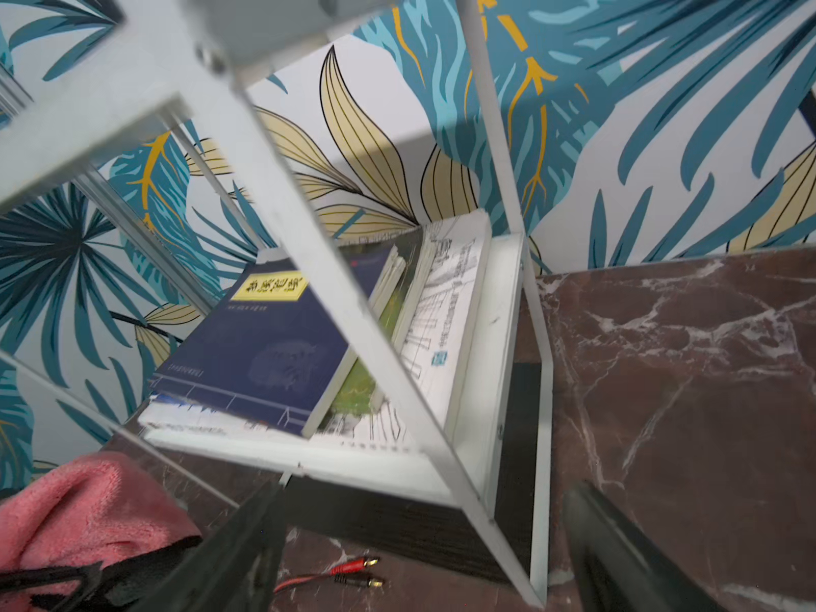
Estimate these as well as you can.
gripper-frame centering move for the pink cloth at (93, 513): Left: 25.9cm, then down: 17.0cm
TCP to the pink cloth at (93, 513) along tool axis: 10.6cm
